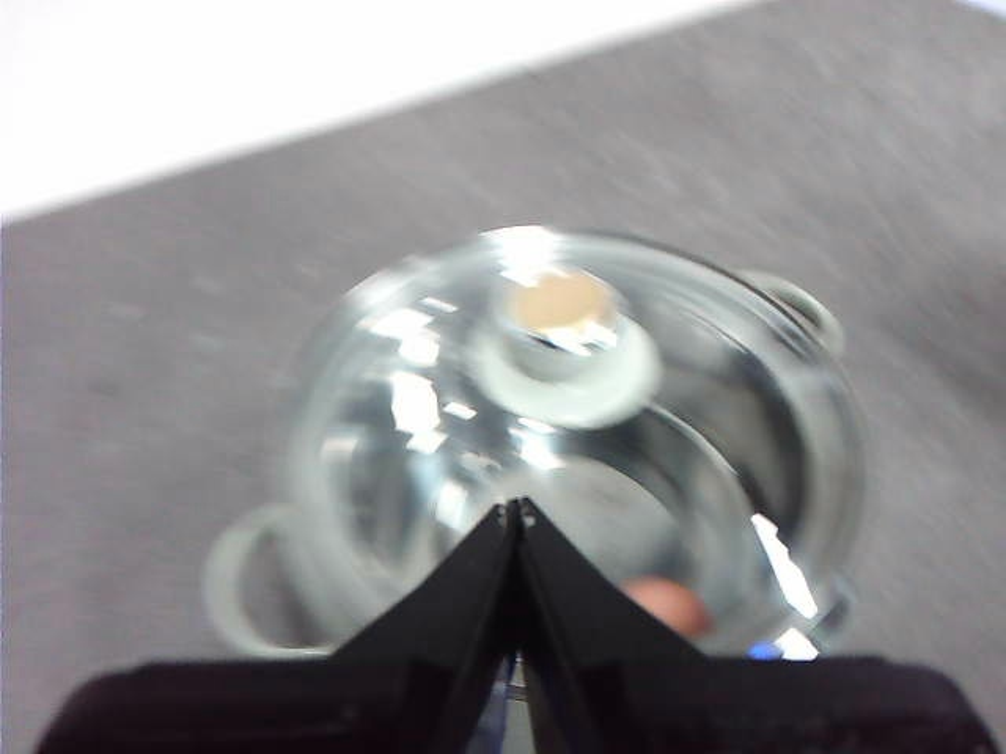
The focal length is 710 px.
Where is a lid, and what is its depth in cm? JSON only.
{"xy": [605, 377], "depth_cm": 26.5}
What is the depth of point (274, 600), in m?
0.392
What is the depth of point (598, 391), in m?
0.262
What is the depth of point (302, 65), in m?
0.714
